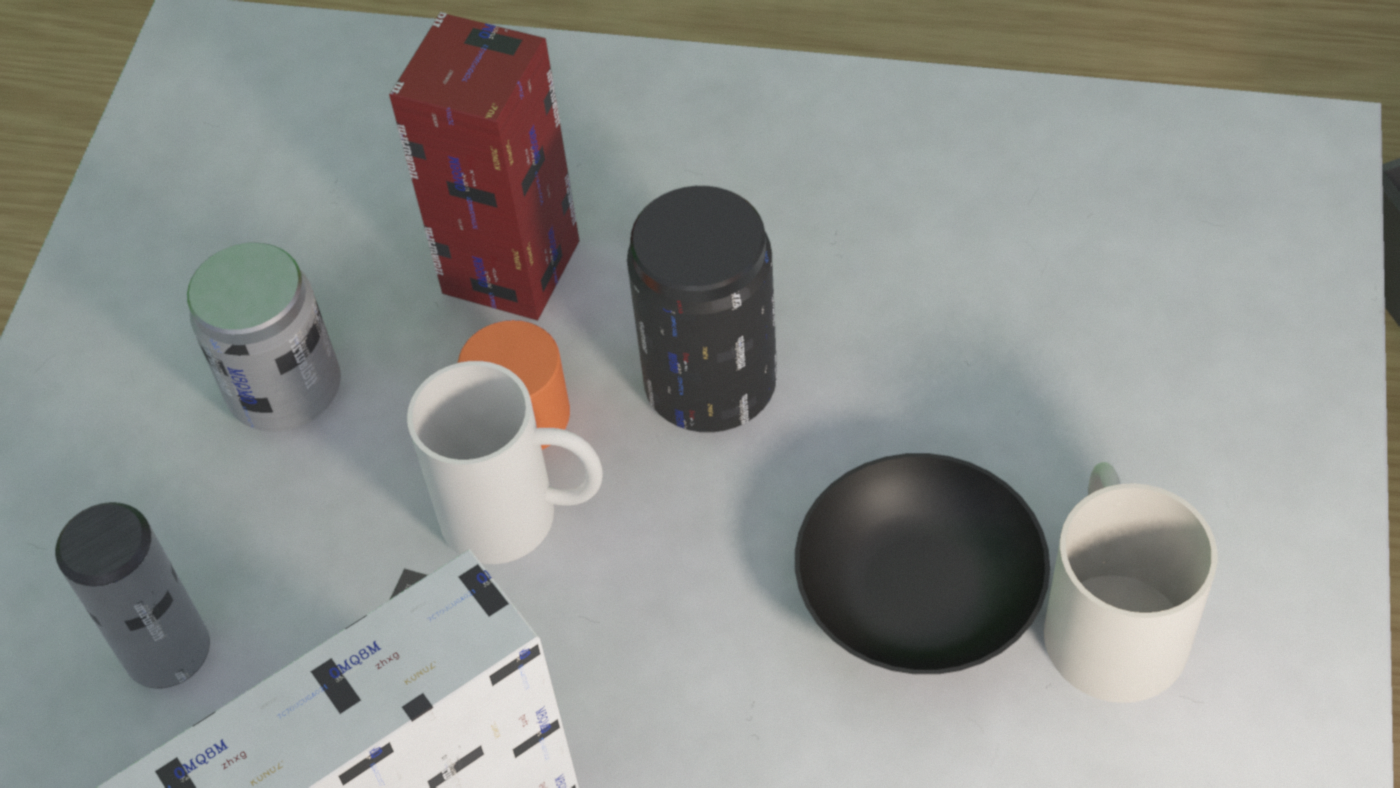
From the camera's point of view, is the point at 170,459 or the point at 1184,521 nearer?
the point at 1184,521

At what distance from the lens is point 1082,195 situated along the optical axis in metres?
1.365

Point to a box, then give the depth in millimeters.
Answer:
[488,163], 1205 millimeters

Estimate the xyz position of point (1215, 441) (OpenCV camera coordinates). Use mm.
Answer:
(323, 30, 1247)

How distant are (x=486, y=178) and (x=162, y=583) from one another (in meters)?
0.310

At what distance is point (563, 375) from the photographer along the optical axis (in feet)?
4.119

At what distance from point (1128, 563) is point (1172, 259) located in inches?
9.84

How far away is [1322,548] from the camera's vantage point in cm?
120.0

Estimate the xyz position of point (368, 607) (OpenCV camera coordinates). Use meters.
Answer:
(-0.202, 0.130, 1.214)

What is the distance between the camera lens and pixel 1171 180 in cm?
136.8

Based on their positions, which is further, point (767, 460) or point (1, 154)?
point (1, 154)

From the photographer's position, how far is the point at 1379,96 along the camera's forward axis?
230.8cm

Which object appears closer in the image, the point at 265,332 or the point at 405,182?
the point at 265,332

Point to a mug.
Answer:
(502, 483)

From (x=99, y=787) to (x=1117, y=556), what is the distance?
614 millimetres

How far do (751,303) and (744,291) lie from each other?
0.037 feet

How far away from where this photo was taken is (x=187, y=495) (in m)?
1.267

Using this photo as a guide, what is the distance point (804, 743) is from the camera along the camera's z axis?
3.764ft

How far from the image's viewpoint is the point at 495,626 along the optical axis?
2.766 ft
